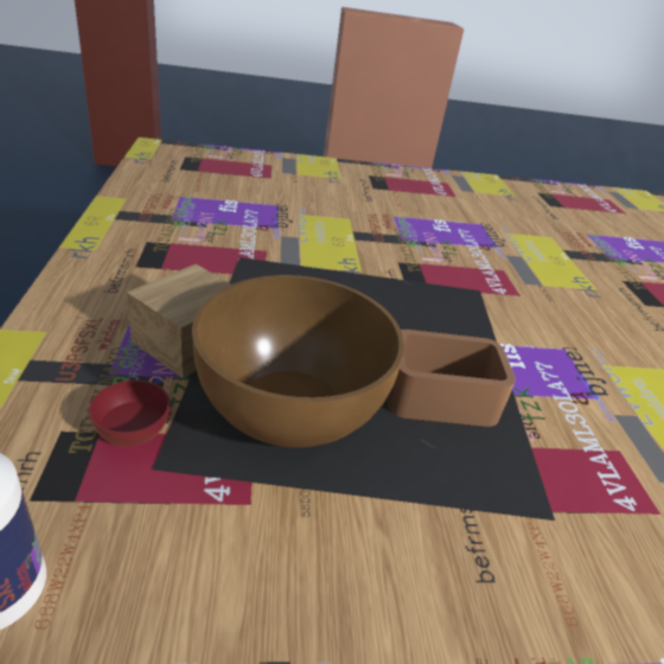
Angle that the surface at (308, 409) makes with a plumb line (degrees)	1°
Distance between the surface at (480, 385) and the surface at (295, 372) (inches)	7 inches
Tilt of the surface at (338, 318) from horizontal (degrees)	78°
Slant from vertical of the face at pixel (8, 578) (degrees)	0°
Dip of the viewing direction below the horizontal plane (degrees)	35°
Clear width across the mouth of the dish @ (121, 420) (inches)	2 inches
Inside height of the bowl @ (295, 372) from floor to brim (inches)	3 inches
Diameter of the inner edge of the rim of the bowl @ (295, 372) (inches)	6 inches
